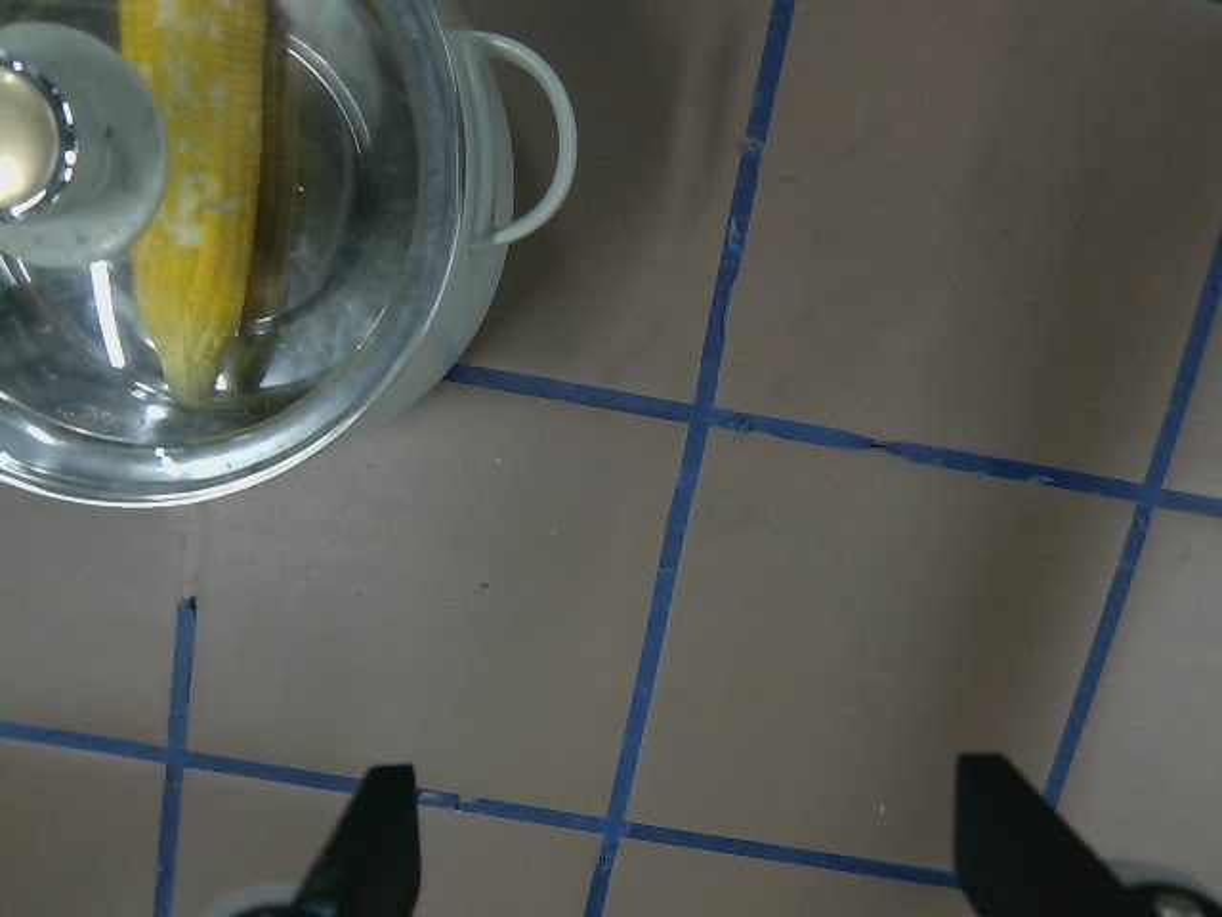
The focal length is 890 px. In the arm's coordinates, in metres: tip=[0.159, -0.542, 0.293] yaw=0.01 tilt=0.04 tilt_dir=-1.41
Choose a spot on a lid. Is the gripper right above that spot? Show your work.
Lid: at (231, 186)
Where the gripper would land: (635, 484)
Error right in the image ≈ -0.156 m
Error up in the image ≈ 0.138 m
Image right, in the arm's axes = (cos(yaw), sin(yaw)) = (cos(0.01), sin(0.01)) = (1.000, 0.010)
Image up, in the arm's axes = (-sin(yaw), cos(yaw)) = (-0.010, 1.000)
Move = error right × image right + error up × image up = -0.156 × (1.000, 0.010) + 0.138 × (-0.010, 1.000) = (-0.157, 0.136) m
New position = tip + move = (0.159, -0.542) + (-0.157, 0.136) = (0.002, -0.406) m
Distance to move = √((-0.157)² + 0.136²) = 0.208 m
Lined up (within 0.02 m)? 0.208 ≥ 0.02, so no
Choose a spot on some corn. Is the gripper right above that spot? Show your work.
Corn: at (197, 48)
Where the gripper would land: (635, 484)
Error right in the image ≈ -0.159 m
Error up in the image ≈ 0.185 m
Image right, in the arm's axes = (cos(yaw), sin(yaw)) = (cos(0.01), sin(0.01)) = (1.000, 0.010)
Image up, in the arm's axes = (-sin(yaw), cos(yaw)) = (-0.010, 1.000)
Move = error right × image right + error up × image up = -0.159 × (1.000, 0.010) + 0.185 × (-0.010, 1.000) = (-0.161, 0.183) m
New position = tip + move = (0.159, -0.542) + (-0.161, 0.183) = (-0.002, -0.359) m
Distance to move = √((-0.161)² + 0.183²) = 0.244 m
Lined up (within 0.02 m)? 0.244 ≥ 0.02, so no
